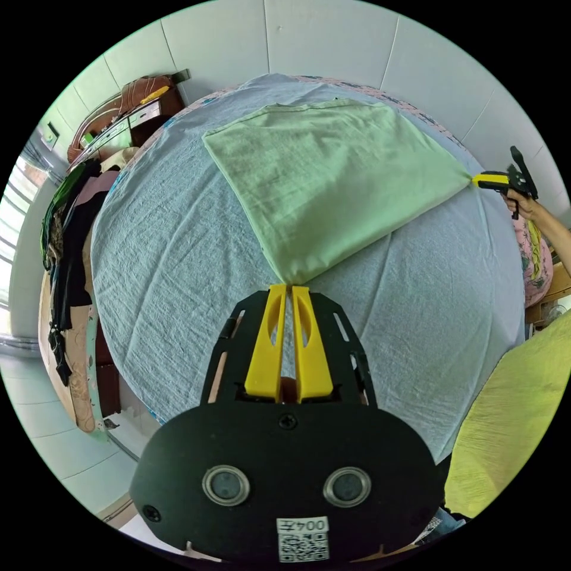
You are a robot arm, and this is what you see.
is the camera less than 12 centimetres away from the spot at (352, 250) no
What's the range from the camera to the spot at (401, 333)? The depth is 15.9 centimetres.
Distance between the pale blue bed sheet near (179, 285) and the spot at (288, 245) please Around 13.3 centimetres.
